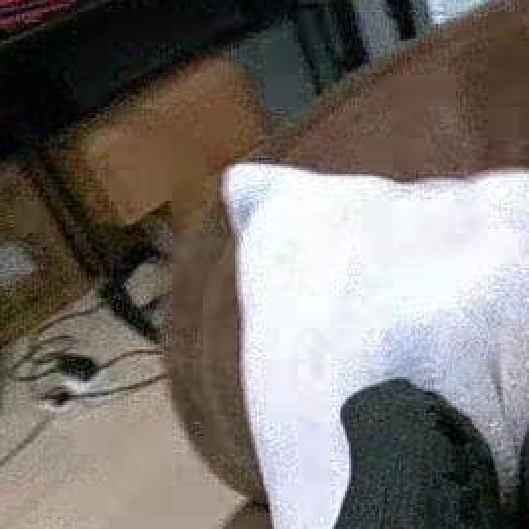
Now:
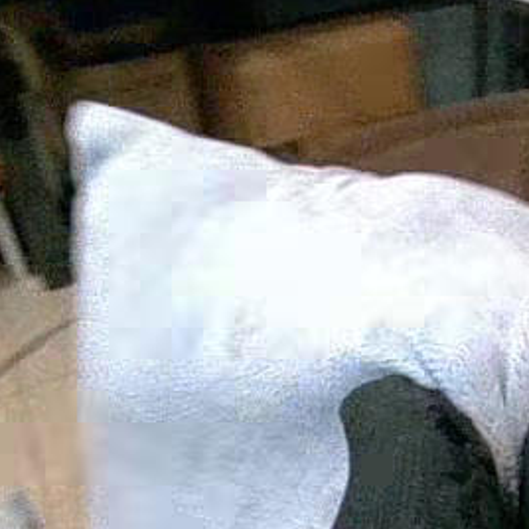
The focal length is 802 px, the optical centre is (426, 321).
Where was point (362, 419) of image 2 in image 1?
on the gripper
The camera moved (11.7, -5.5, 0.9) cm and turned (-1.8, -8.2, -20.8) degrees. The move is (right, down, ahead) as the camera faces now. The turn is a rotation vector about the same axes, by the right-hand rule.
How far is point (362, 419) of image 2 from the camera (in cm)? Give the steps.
In image 1: it moves with the camera, so can't triangulate
Estimated depth ≈ 8.4 cm
